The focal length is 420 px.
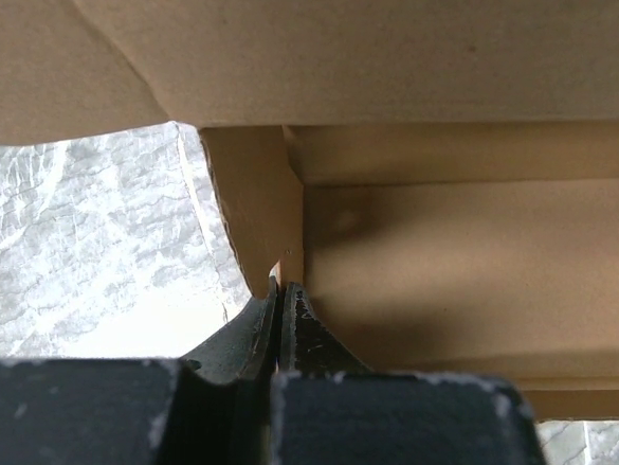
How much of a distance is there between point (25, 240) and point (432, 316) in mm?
194

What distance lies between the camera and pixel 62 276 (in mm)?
192

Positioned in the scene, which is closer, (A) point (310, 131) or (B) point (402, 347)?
(A) point (310, 131)

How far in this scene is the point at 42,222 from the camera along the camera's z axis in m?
0.198

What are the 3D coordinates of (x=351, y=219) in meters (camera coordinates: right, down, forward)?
(0.019, -0.006, 0.188)

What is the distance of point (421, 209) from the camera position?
18.8cm

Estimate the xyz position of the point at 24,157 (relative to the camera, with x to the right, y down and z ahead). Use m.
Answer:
(-0.144, -0.038, 0.205)

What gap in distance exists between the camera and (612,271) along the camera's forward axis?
182 millimetres

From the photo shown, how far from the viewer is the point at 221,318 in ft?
0.623

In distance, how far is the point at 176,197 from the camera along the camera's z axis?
20.3 cm

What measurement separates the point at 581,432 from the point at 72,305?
0.781 ft

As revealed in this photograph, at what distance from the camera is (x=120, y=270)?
0.194 metres

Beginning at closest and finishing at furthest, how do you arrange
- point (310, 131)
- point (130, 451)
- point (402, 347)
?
point (130, 451) → point (310, 131) → point (402, 347)

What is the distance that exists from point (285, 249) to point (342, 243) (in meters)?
0.039

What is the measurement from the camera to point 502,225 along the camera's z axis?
7.32 inches

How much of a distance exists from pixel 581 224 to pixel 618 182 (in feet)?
0.085

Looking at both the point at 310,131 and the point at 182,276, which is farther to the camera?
the point at 182,276

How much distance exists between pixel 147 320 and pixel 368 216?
0.112 metres

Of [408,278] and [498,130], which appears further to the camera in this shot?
[408,278]

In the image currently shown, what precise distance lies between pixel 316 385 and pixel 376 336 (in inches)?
6.07

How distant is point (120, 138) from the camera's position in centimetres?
20.9

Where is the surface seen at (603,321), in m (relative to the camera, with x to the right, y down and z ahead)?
(0.128, 0.039, 0.180)

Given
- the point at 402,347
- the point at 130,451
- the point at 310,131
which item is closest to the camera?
the point at 130,451
